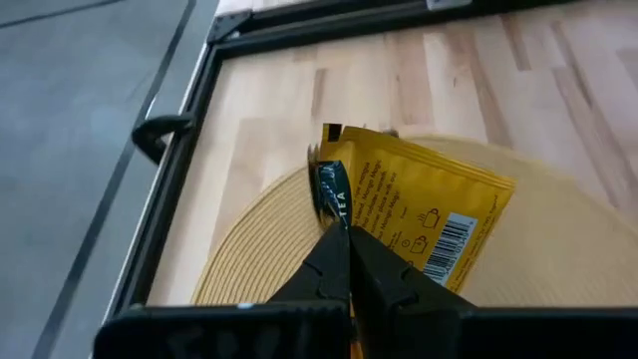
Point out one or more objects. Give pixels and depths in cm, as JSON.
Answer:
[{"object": "yellow tea sachet", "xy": [414, 203], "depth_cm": 11.4}, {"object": "dark label", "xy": [332, 199], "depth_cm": 10.6}]

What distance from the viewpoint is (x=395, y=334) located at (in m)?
0.060

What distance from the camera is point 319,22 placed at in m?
0.421

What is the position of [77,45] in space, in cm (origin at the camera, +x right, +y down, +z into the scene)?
(-182.9, -102.5, 238.7)

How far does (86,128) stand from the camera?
1.875 metres

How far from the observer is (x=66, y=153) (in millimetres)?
1806

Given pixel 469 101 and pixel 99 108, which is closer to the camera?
pixel 469 101

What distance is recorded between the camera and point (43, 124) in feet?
6.571

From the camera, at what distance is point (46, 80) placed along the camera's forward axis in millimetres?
2256

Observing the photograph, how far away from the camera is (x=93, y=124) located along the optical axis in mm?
1875

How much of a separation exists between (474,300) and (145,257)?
0.286m

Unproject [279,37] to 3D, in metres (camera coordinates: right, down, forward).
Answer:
(-0.056, -0.192, 0.425)

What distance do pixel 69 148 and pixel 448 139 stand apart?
2.187 meters

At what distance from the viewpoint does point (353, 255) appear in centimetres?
8.6

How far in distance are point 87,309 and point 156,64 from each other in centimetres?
145.5

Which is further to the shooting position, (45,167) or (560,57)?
(45,167)

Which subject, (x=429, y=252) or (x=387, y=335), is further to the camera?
(x=429, y=252)

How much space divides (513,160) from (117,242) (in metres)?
1.577
